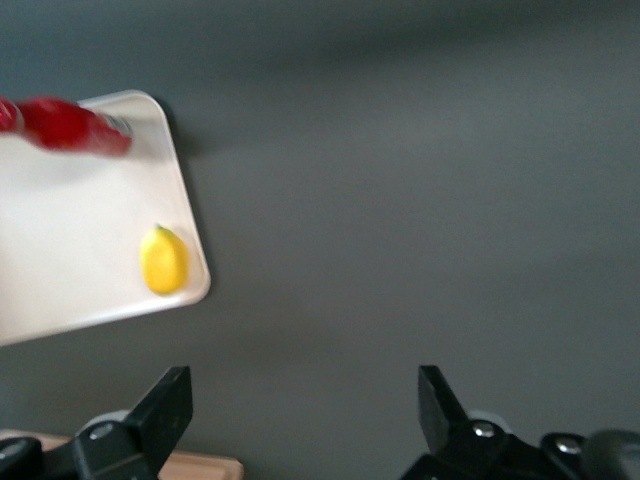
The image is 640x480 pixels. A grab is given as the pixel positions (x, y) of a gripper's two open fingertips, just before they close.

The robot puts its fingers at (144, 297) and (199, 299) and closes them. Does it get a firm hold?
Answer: No

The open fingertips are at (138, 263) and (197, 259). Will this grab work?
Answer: Yes

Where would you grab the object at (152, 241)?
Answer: [[145, 232], [190, 288]]

